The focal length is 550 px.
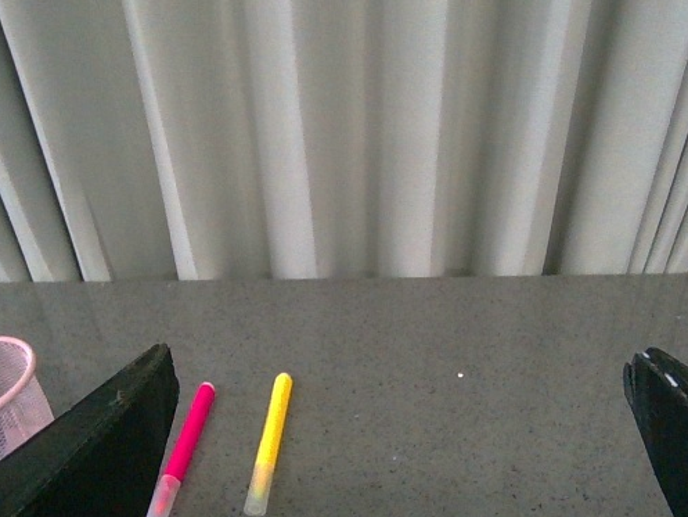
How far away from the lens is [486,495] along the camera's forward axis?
1.319 feet

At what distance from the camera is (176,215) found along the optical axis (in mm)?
620

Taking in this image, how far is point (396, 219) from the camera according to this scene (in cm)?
64.3

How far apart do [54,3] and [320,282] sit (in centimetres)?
39.3

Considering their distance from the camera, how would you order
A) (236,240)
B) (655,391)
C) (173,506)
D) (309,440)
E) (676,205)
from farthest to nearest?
(236,240), (676,205), (309,440), (173,506), (655,391)

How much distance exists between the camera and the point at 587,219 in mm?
628

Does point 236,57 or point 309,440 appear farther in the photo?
point 236,57

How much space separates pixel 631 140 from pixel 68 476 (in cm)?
60.1

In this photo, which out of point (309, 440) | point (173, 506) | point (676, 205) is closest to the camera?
point (173, 506)

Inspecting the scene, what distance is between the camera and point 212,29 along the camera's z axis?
1.849 ft

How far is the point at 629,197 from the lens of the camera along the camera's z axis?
589 millimetres

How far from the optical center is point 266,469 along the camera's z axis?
0.417 metres

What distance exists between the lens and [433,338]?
0.559m

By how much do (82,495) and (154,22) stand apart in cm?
51.9

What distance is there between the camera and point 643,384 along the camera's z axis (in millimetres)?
95

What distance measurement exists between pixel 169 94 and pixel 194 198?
0.122 meters

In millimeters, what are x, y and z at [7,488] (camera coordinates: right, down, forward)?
(-40, 27, 66)

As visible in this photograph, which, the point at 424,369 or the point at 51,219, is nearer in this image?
the point at 424,369

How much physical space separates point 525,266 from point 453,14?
0.306 meters

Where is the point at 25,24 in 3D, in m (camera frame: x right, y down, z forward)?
(-0.291, -0.214, 0.494)

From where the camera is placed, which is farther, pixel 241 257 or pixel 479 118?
pixel 241 257

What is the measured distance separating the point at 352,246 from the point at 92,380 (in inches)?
13.13

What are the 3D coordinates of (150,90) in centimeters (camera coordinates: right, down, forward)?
(-18.9, -16.4, 53.3)
